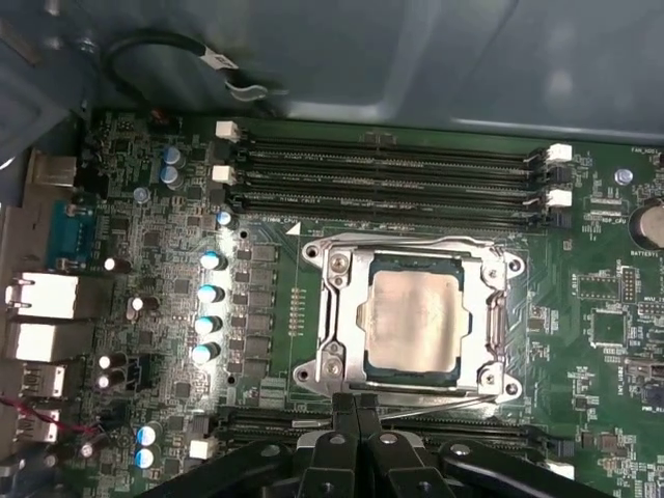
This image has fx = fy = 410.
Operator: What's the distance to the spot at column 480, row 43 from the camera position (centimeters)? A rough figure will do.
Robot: Approximately 13 centimeters.
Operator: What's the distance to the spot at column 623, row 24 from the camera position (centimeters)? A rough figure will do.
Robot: Approximately 12 centimeters.
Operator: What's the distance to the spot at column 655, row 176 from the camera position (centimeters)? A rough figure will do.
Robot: Approximately 20 centimeters.
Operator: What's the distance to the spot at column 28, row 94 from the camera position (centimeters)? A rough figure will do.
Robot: Approximately 13 centimeters.
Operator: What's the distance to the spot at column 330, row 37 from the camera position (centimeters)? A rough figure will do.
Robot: Approximately 14 centimeters.
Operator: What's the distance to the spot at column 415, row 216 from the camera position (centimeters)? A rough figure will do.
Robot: Approximately 19 centimeters.
